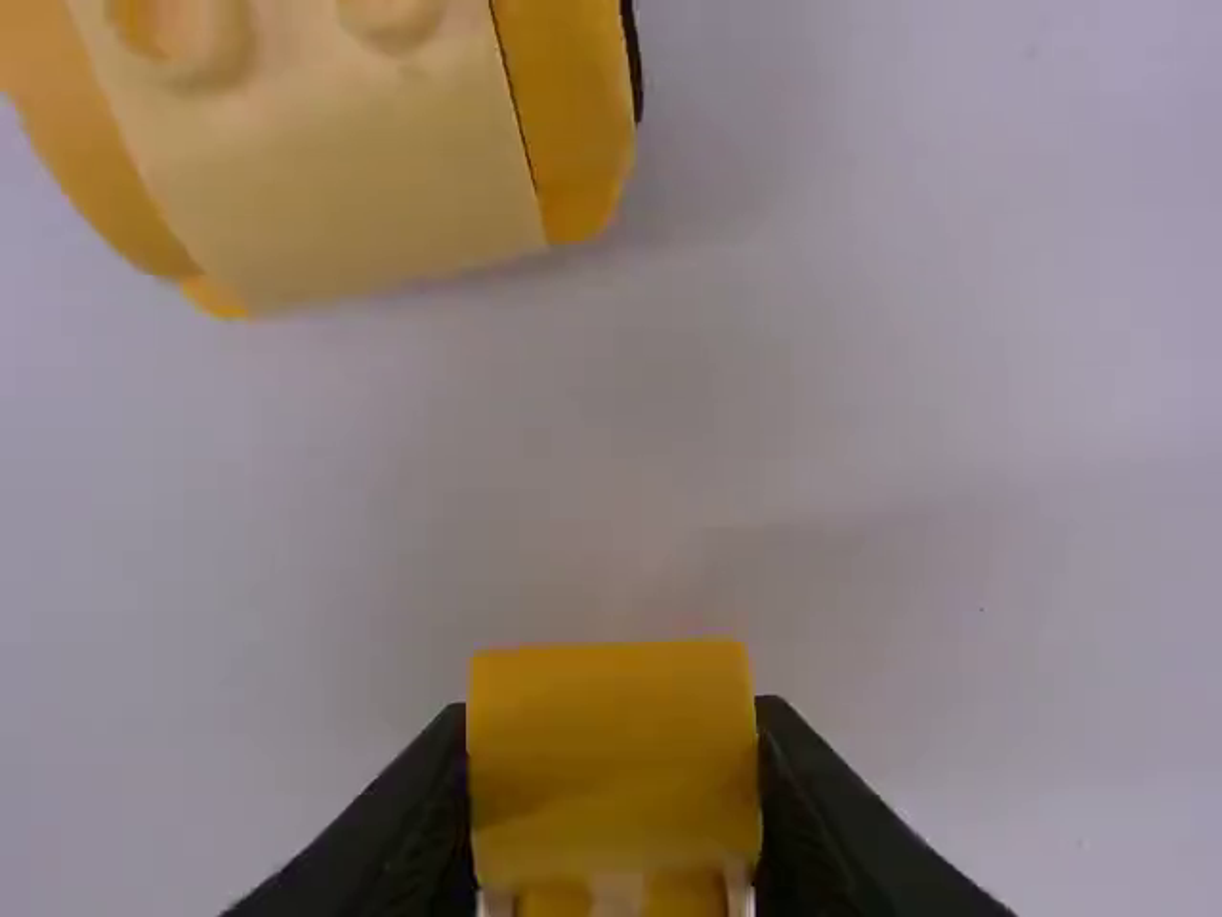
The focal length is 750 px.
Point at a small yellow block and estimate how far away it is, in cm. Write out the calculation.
Location: (611, 747)
Endpoints: (468, 786), (758, 777)
Size in the image = √((758 − 468)² + (786 − 777)²) = 290 px
Real size ≈ 3.2 cm
Depth = focal length × real size / size in the image = 750 × 3.2 / 290 = 8.3 cm
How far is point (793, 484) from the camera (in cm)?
11.7
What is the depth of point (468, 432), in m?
0.110
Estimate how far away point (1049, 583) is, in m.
0.128
